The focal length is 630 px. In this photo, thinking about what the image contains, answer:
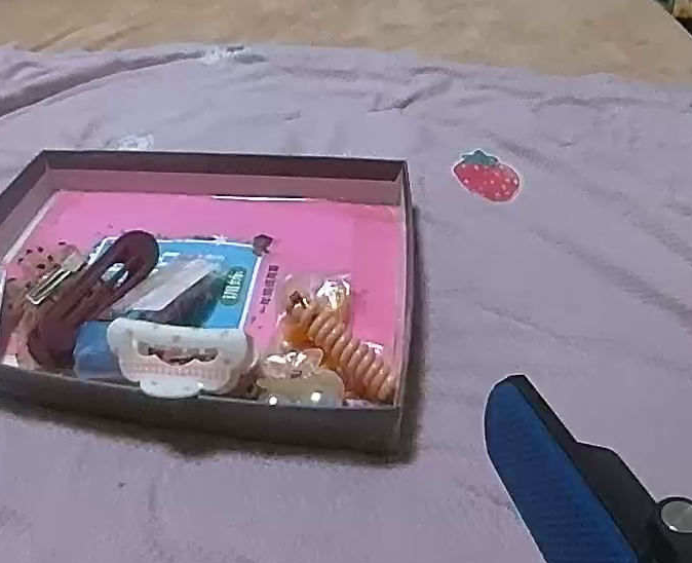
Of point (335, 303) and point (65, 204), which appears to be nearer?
point (335, 303)

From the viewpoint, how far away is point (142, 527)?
27.5 cm

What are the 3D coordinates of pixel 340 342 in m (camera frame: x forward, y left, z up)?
(0.341, 0.003, -0.033)

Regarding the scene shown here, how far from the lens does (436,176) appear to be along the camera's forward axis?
50.9 centimetres

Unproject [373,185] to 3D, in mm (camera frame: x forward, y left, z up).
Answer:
(477, -21, 72)

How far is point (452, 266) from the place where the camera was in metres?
0.42

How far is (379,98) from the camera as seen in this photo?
619mm

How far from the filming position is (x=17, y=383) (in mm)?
315

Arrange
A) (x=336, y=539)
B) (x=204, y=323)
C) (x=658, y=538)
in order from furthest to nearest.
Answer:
(x=204, y=323) > (x=336, y=539) > (x=658, y=538)

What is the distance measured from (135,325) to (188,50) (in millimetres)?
508

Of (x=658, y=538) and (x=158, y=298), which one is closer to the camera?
(x=658, y=538)

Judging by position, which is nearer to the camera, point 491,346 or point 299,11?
point 491,346

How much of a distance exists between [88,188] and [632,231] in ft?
1.45

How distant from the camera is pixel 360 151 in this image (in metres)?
0.54

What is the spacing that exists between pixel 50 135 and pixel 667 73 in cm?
74.5

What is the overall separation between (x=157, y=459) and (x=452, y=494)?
0.15 metres

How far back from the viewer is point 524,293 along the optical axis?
1.325ft

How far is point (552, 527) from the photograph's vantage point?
3.67 inches

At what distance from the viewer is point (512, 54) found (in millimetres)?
750

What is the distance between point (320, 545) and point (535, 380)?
0.498 ft

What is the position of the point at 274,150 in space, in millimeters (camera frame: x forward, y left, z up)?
(542, 62, 114)

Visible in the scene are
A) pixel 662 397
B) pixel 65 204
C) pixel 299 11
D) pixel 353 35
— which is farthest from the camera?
pixel 299 11

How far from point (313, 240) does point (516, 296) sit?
0.15 metres
